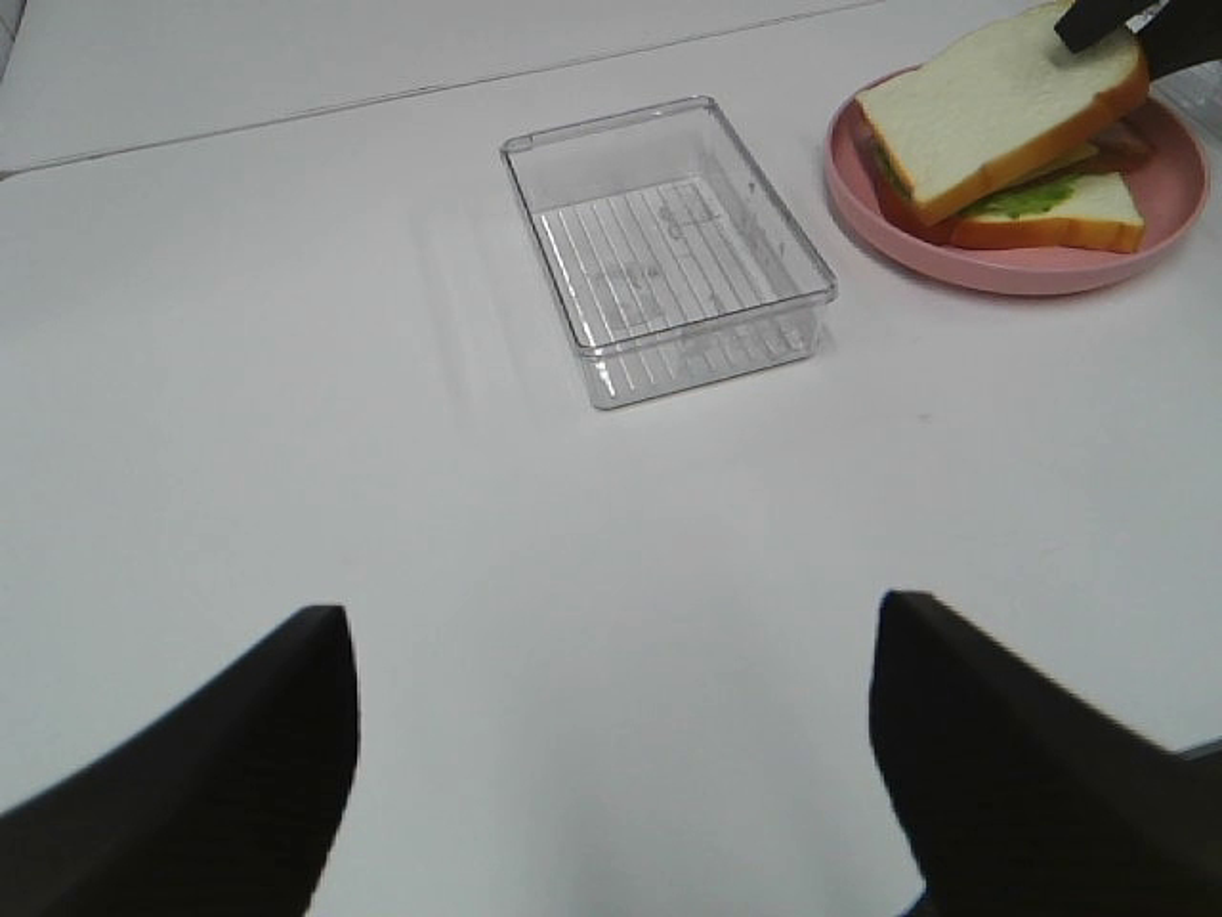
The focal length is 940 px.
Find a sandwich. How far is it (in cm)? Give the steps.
Pixel: (1003, 113)
Opposite edges: (865, 120), (1123, 126)
Size in the image = √((1123 - 865)² + (126 - 120)²) = 258 px
Physical size ≈ 15.2 cm
Distance = focal length · physical size / size in the image = 940 · 15.2 / 258 = 55.4 cm
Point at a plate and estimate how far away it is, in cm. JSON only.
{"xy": [1169, 186], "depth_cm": 54.2}
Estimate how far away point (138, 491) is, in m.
0.461
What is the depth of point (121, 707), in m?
0.388
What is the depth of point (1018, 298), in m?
0.511
